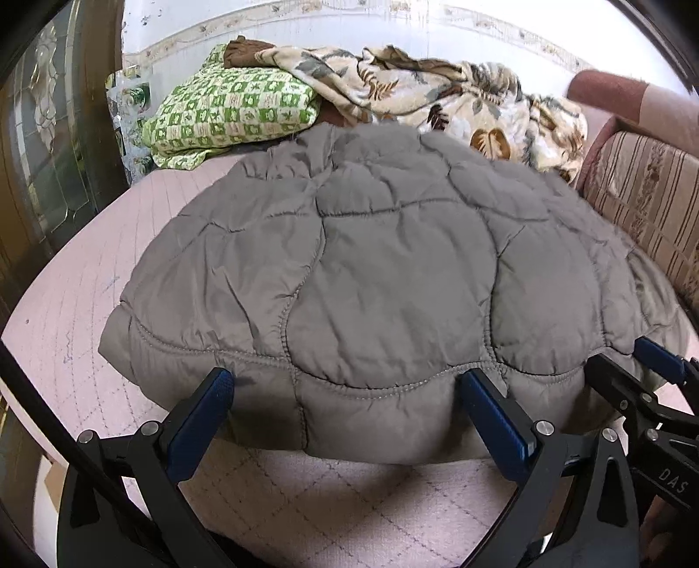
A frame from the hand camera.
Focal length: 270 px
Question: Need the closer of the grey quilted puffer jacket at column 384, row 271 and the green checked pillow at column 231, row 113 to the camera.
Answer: the grey quilted puffer jacket

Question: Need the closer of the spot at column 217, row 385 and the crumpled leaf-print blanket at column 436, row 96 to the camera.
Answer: the spot at column 217, row 385

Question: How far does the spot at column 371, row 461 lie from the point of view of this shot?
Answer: 10.7 centimeters

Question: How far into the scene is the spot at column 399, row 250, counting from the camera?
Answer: 12.7 centimeters

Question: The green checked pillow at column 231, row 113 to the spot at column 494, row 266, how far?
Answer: 65.8 centimeters

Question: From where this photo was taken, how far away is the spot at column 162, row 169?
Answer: 58.8 centimeters

